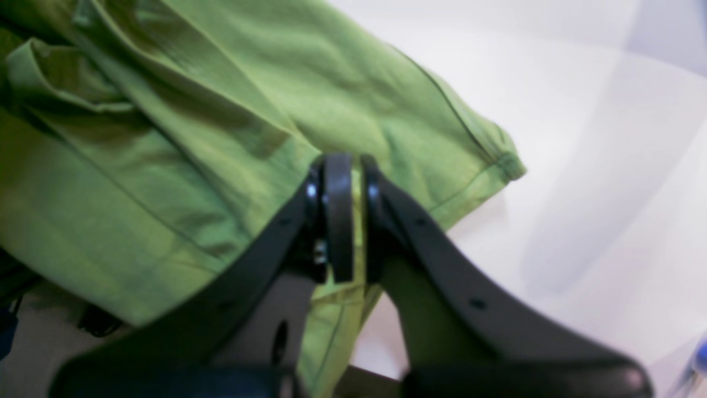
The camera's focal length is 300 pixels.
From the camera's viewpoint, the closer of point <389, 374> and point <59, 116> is point <59, 116>.
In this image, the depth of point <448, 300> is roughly 6 centimetres.
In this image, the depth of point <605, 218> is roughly 23 centimetres.
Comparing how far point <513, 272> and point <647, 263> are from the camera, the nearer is point <513, 272>.
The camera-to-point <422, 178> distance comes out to 16 centimetres.
